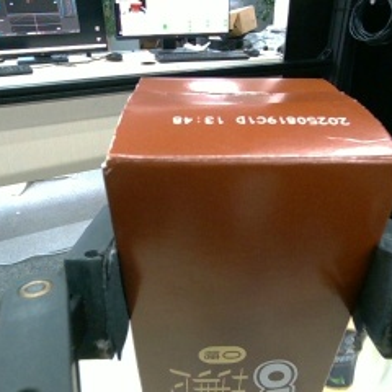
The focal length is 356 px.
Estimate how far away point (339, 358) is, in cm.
30.3
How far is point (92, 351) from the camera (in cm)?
7.5
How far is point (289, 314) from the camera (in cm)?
8.5
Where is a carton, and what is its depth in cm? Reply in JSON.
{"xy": [252, 237], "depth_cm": 7.1}
